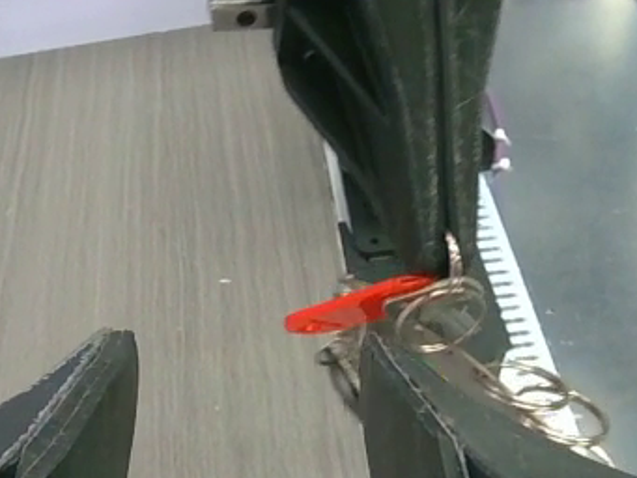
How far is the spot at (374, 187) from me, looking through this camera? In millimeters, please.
189 millimeters
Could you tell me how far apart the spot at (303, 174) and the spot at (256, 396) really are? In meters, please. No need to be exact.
0.22 meters
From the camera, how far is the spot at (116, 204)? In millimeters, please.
638 millimeters
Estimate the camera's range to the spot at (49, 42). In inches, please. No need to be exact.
32 inches
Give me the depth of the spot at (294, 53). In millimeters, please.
203 millimeters
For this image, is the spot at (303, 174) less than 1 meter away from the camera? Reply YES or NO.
YES
